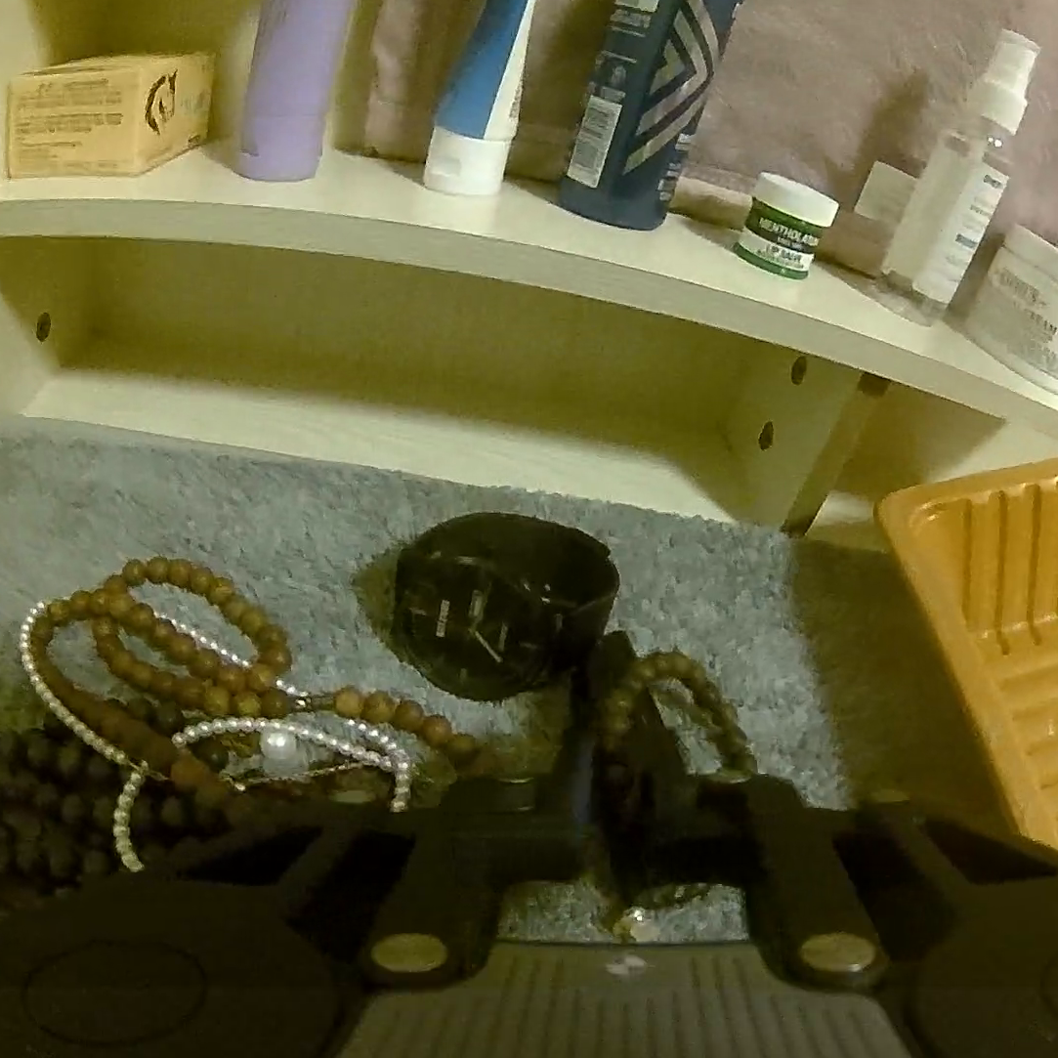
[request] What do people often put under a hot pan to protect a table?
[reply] A trivet
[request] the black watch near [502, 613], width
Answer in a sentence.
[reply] A grasp on the black watch near [502, 613] requires a jaw opening of about 2 inches.
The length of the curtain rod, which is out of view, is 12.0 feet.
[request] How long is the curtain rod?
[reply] 12.0 feet
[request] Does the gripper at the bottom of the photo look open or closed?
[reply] It looks open
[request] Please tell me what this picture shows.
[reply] A dark gripper reaches toward a black watch and several beaded pieces of jewellery on a grey fluffy mat, with toiletries lined up on a cream shelf behind them and an orange tray to the right.
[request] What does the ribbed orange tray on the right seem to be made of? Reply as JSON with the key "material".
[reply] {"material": "plastic"}
